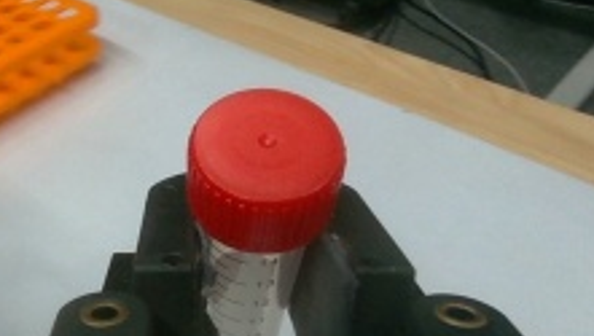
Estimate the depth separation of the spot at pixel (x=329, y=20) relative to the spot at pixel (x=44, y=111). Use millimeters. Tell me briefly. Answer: It's 1300 mm deeper.
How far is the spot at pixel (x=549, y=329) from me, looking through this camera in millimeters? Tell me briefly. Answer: Around 292 mm.
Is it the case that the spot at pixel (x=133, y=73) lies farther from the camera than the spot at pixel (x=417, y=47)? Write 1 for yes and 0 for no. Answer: 0
